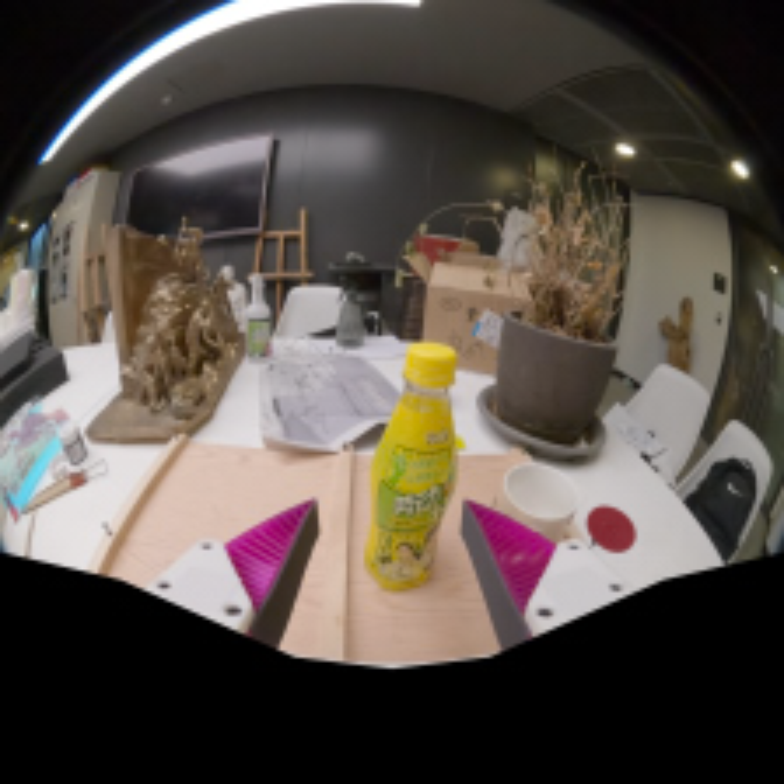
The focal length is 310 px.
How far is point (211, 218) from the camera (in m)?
1.82
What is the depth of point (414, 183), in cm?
205.1
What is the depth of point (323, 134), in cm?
173.4
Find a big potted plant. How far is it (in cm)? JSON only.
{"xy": [558, 351], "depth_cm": 40.4}
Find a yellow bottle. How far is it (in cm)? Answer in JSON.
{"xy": [414, 463], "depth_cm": 18.8}
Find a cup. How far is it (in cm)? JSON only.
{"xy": [537, 495], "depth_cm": 30.5}
